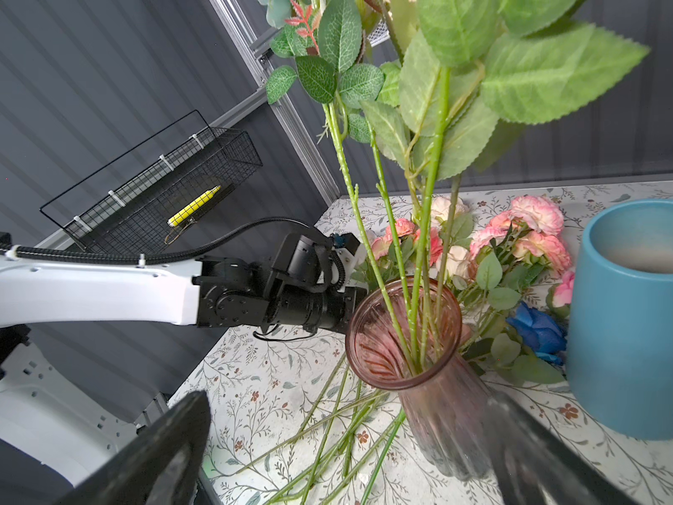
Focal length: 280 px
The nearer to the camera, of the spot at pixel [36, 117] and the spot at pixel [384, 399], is the spot at pixel [384, 399].
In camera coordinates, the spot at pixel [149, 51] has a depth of 67.2 cm.
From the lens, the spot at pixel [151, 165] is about 66.6 cm away.
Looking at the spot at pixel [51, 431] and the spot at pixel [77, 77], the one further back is the spot at pixel [77, 77].
